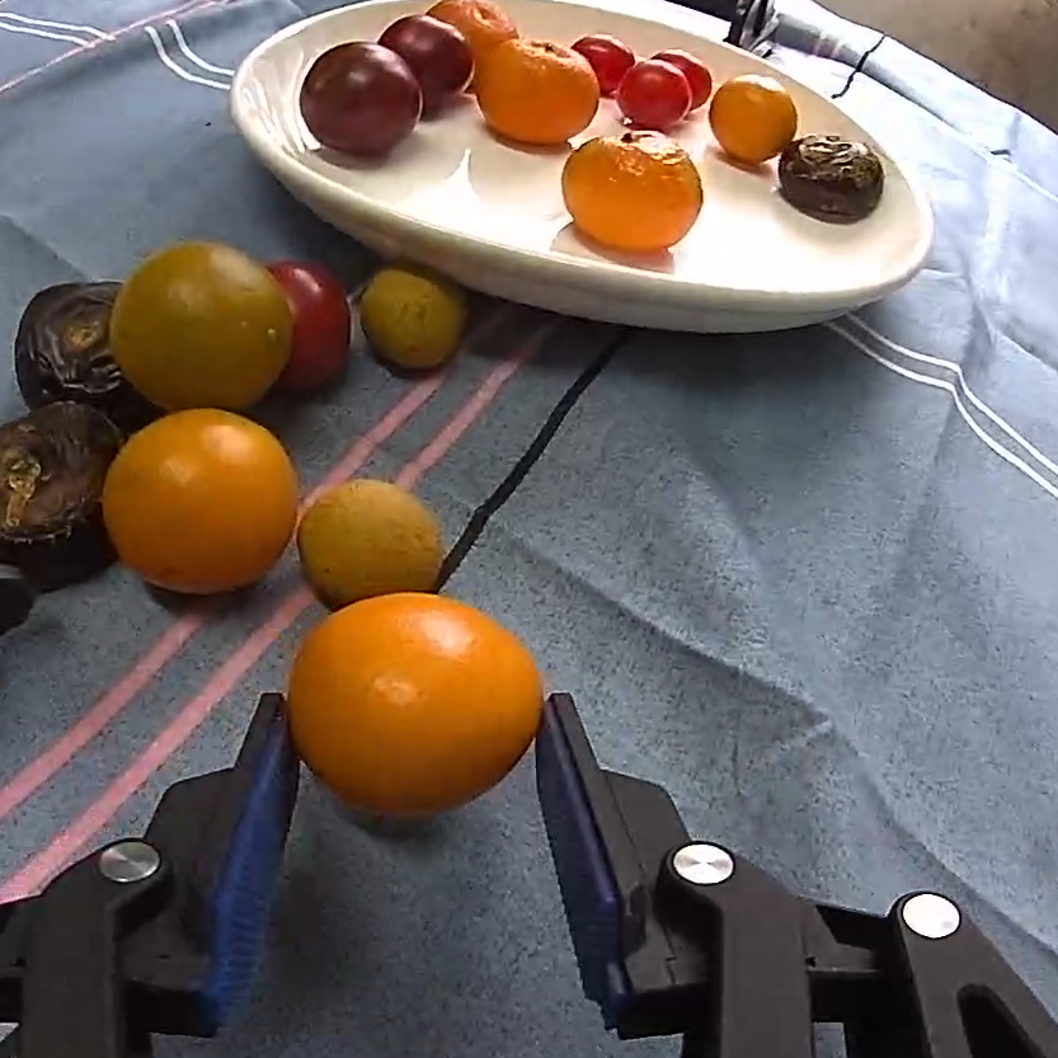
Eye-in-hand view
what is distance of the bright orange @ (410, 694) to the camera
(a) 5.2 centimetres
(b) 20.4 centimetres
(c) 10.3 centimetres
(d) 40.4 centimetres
(c)
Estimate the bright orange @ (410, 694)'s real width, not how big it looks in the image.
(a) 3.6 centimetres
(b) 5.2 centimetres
(a)
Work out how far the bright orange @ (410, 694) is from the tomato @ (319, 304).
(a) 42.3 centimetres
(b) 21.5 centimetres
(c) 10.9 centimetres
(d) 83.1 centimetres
(c)
